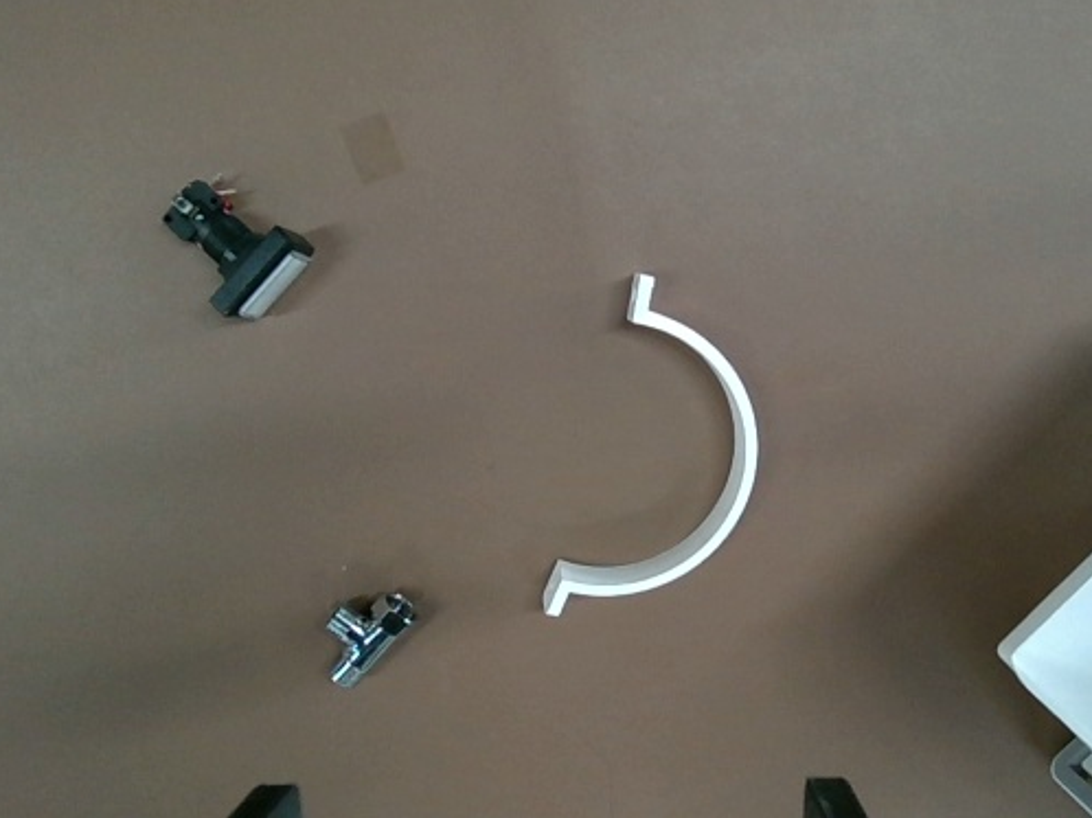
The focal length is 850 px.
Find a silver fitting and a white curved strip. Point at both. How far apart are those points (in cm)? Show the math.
Silver fitting: at (365, 623), depth: about 46.4 cm
White curved strip: at (597, 580), depth: about 47.9 cm
Offset in the image plane: about 12.9 cm
Depth offset = 47.9 - 46.4 = 1.5 cm
Distance = sqrt(offset in the image plane^2 + depth offset^2) = sqrt(12.9^2 + 1.5^2) = 13.0 cm
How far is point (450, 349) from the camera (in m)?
0.45
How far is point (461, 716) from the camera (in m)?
0.50
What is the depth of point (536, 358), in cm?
45.4
